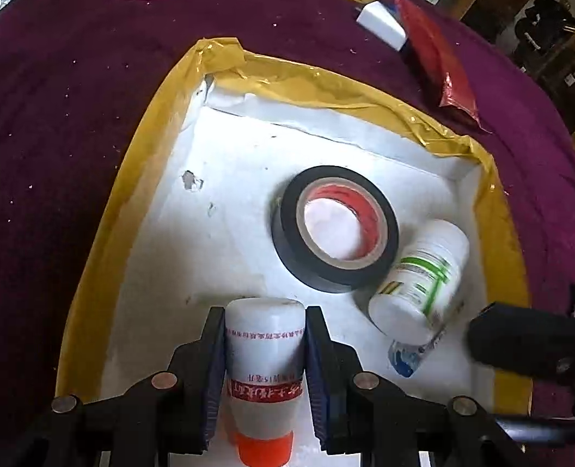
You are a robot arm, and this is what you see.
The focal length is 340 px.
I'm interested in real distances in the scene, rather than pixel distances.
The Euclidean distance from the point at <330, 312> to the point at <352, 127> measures 4.0 in.
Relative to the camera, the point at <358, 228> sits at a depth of 6.6 in.
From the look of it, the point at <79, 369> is 3.3 in from the camera.
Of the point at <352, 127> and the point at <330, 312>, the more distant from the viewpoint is the point at <352, 127>.
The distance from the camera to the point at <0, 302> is 4.0 in.
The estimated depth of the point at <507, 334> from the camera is 3.5 in.
